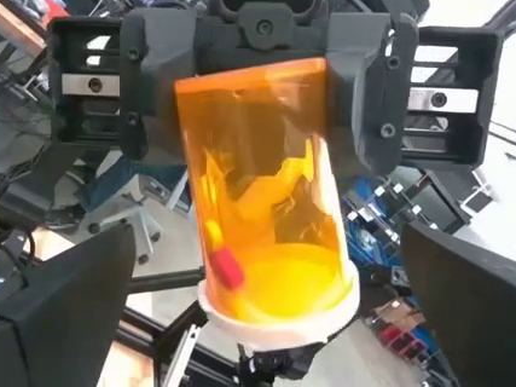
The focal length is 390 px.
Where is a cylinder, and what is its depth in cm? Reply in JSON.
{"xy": [279, 283], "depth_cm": 10.0}
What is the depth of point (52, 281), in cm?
7.0
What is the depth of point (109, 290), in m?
0.088
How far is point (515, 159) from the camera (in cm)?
385.8
